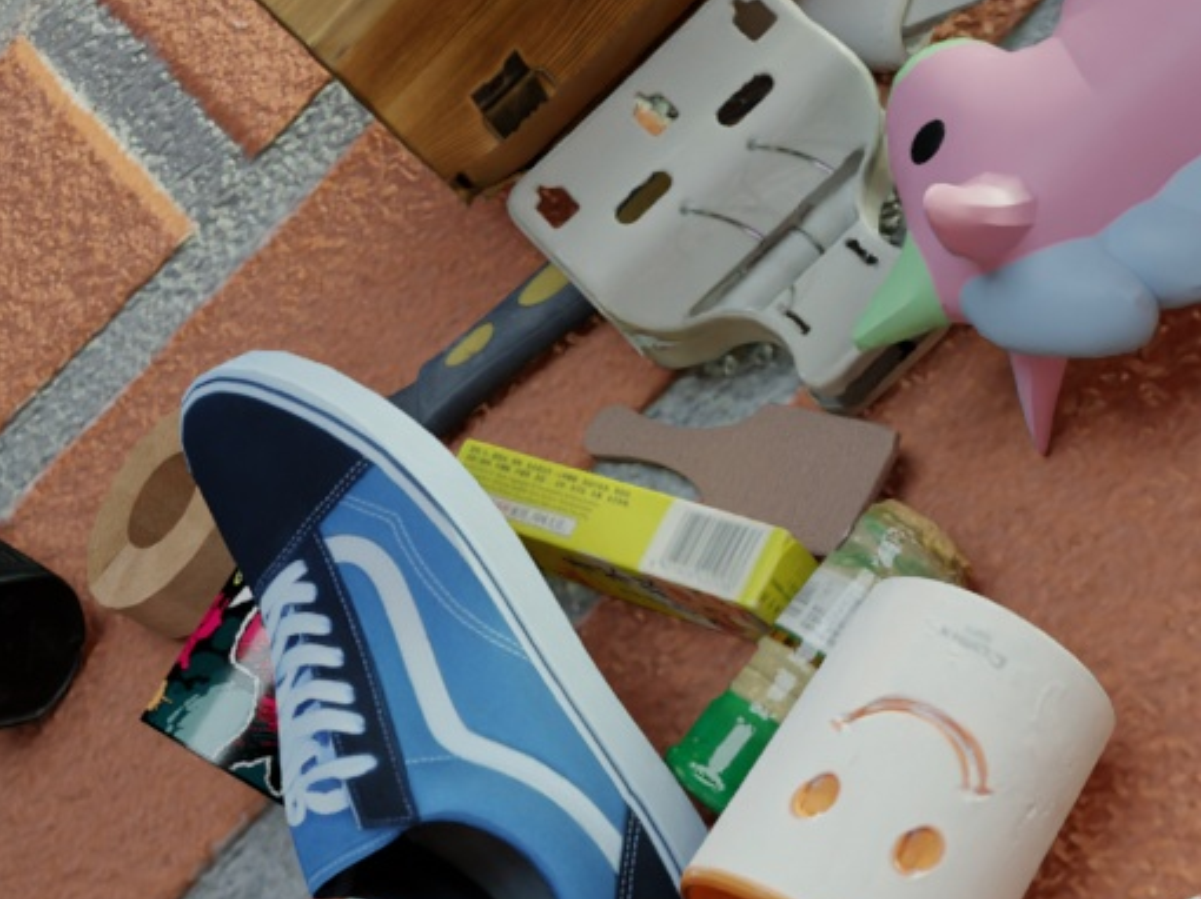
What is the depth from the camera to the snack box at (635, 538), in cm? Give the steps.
Edge pixels: (456, 456), (816, 566)
Actual span across the view ≈ 12.7 cm
Span in pixels = √((816 − 456)² + (566 − 456)²) = 376 px
Focal length ≈ 2160 px
Depth = focal length × actual span / span in pixels = 2160 × 12.7 / 376 = 73.0 cm
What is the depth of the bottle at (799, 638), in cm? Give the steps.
Edge pixels: (673, 774), (937, 526)
Actual span across the view ≈ 11.2 cm
Span in pixels = √((937 − 673)² + (774 − 526)²) = 362 px
Depth = focal length × actual span / span in pixels = 2160 × 11.2 / 362 = 66.8 cm
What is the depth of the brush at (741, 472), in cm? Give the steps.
Edge pixels: (597, 414), (853, 526)
Actual span across the view ≈ 9.6 cm
Span in pixels = √((853 − 597)² + (526 − 414)²) = 279 px
Depth = focal length × actual span / span in pixels = 2160 × 9.6 / 279 = 74.3 cm
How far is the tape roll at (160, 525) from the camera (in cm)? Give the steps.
Edge pixels: (173, 406), (172, 643)
Actual span across the view ≈ 9.3 cm
Span in pixels = √((173 − 172)² + (643 − 406)²) = 237 px
Depth = focal length × actual span / span in pixels = 2160 × 9.3 / 237 = 84.8 cm
